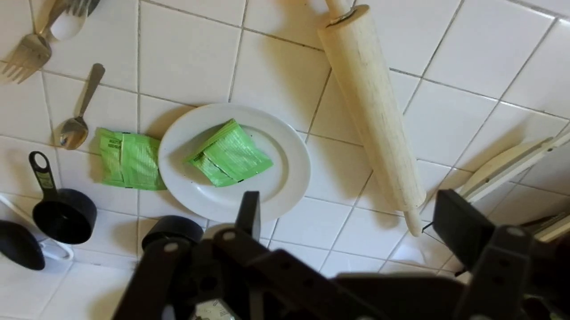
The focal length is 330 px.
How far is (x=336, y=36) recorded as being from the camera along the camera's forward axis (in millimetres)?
326

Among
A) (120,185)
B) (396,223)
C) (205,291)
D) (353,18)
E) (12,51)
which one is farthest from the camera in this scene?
(396,223)

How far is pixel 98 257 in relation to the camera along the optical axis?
1.991ft

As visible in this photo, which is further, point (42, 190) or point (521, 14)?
point (42, 190)

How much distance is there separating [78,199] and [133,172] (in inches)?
4.71

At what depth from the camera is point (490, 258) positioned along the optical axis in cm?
9.5

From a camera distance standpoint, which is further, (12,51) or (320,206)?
(320,206)

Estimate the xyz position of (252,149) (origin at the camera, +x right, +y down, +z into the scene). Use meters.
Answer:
(-0.046, -0.017, 0.431)

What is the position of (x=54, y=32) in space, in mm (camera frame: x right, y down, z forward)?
(-252, -142, 355)

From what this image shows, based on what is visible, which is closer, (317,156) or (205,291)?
(205,291)

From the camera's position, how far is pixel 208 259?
0.111 meters

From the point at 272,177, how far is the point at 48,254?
435mm

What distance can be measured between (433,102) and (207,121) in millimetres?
290

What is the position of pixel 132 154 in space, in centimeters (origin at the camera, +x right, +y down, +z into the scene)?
(-20.8, -1.0, 44.1)

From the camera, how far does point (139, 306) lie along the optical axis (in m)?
0.083

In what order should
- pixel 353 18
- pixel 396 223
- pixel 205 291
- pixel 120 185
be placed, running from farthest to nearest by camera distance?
pixel 396 223 → pixel 120 185 → pixel 353 18 → pixel 205 291

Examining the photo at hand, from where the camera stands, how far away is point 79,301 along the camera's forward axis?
597 millimetres

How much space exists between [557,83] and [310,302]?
0.476m

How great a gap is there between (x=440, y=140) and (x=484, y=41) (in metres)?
0.133

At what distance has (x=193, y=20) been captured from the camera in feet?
1.190

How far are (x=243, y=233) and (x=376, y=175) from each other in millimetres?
344

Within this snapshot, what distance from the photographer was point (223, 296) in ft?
0.377

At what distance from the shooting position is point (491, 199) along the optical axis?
0.510 meters
